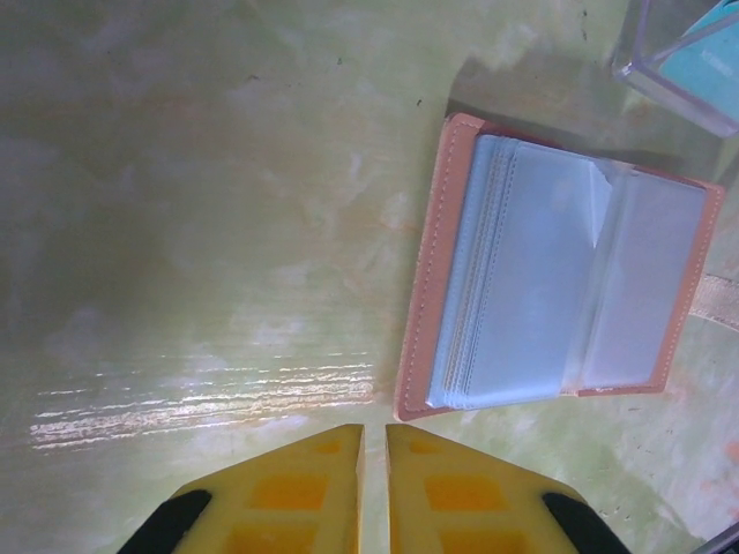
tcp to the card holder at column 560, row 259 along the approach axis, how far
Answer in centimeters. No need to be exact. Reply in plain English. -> In the gripper's forward direction, the gap from the tips to the card holder at column 560, row 259 measures 8 cm.
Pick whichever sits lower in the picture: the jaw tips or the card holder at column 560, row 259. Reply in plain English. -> The jaw tips are lower in the picture.
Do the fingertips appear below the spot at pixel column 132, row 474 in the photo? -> No.
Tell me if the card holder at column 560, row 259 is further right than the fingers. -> Yes.
